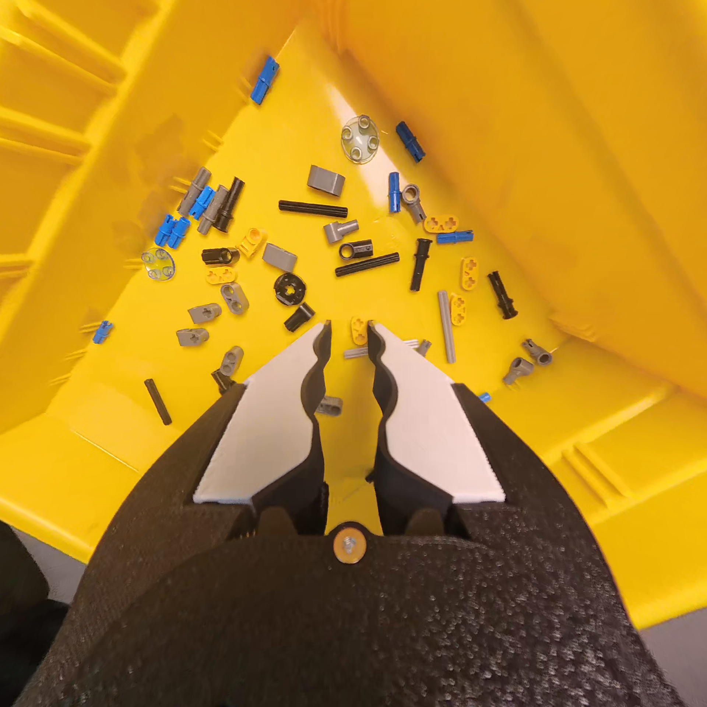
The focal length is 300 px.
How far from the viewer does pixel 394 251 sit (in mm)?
140

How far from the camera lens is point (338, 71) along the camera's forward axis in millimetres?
116

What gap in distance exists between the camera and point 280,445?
0.074m

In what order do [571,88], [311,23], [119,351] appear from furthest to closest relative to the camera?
1. [119,351]
2. [311,23]
3. [571,88]

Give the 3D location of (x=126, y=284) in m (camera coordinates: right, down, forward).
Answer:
(-0.117, -0.035, 0.153)

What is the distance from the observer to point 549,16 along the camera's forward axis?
0.052 meters

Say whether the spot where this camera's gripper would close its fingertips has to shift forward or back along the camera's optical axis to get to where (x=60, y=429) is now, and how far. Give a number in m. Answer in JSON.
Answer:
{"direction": "forward", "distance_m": 0.037}

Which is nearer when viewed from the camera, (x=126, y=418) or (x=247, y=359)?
(x=247, y=359)

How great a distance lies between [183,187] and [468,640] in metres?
0.171

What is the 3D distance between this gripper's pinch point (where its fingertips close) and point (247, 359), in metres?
0.063

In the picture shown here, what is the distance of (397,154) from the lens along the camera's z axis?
0.413 ft

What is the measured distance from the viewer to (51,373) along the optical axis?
0.161 m

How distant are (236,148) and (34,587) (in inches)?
15.26

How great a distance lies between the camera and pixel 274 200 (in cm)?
13.4

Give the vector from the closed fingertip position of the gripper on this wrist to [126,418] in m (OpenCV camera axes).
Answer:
(-0.142, 0.055, 0.034)

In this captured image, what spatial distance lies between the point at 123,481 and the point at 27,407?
69 mm

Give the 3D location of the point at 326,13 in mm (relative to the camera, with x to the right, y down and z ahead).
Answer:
(-9, -118, 103)

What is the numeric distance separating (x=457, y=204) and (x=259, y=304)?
0.345ft

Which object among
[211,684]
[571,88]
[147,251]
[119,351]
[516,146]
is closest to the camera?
[211,684]

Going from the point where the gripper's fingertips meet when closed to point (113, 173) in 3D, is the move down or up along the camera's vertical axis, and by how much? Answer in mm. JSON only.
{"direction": "up", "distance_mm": 46}

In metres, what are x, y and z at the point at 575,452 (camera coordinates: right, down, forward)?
(0.089, 0.040, 0.119)

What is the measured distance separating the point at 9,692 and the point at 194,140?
1.679ft

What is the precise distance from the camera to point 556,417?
13.3cm

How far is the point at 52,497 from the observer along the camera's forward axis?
168mm

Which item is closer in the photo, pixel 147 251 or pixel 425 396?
pixel 425 396

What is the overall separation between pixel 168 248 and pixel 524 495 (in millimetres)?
172
